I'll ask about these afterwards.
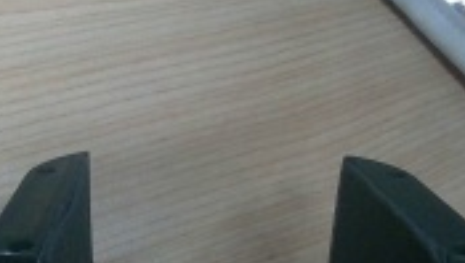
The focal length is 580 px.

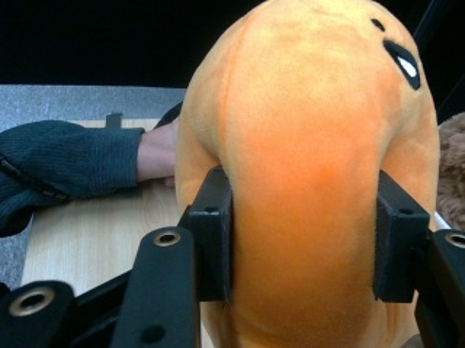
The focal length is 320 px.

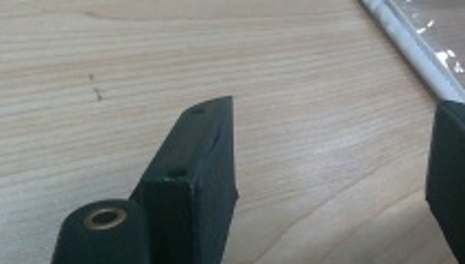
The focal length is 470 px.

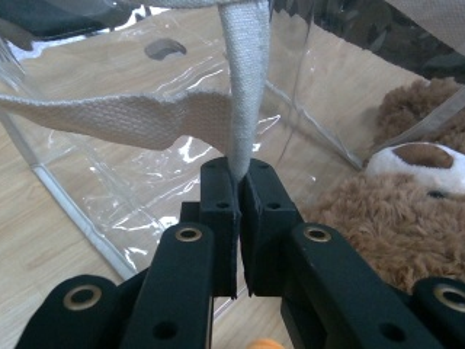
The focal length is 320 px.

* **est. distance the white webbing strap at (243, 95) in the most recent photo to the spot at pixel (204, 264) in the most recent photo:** 5cm
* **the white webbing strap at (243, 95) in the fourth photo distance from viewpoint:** 9cm
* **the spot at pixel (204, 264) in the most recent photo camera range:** 6cm
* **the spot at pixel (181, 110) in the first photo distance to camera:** 14cm
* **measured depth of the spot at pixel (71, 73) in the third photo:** 17cm
